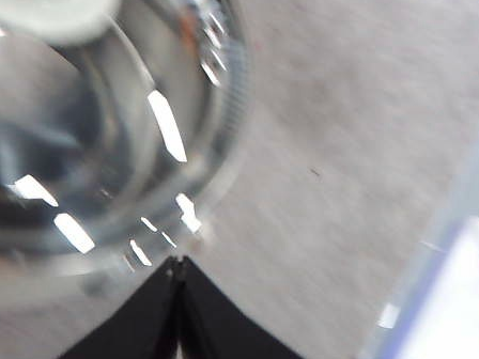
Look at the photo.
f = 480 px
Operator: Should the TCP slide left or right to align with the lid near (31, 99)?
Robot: Should be left.
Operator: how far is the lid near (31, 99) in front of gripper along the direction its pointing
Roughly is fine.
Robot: 0.22 metres forward.
